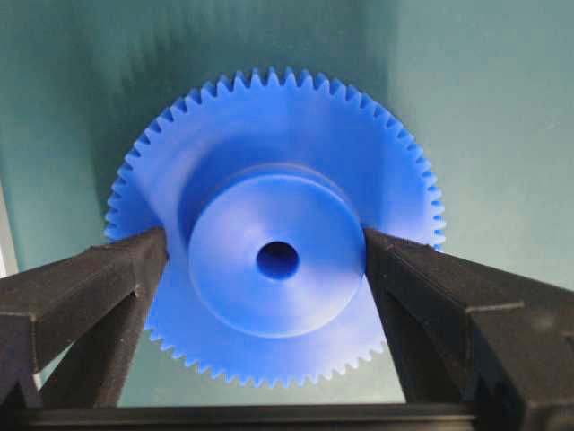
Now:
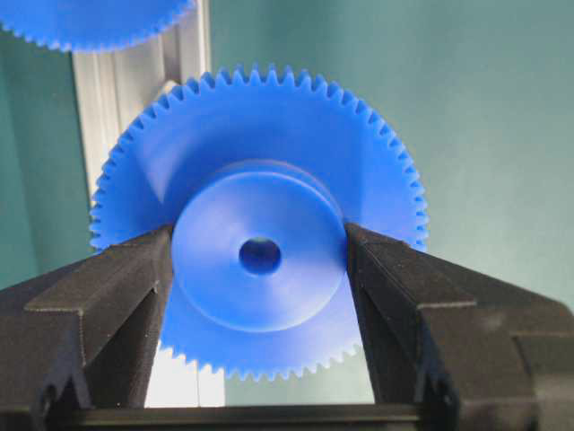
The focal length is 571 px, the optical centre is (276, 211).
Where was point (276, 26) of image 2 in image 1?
out of view
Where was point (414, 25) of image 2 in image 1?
out of view
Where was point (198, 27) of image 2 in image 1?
out of view
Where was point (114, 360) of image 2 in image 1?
on the gripper
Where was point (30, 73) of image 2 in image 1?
out of view
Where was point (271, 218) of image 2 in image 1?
moved
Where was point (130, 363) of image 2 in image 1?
on the gripper
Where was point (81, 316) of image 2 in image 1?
on the gripper
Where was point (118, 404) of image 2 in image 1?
on the gripper
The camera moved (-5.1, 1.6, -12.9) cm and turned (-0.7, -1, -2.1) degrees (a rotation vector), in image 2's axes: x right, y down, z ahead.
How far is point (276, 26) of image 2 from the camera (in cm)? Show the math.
Same point in image 1: out of view, so can't triangulate
Depth by eye ≈ 28.6 cm
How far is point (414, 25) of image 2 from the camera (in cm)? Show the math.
Same point in image 1: out of view, so can't triangulate
Depth by eye ≈ 28.5 cm
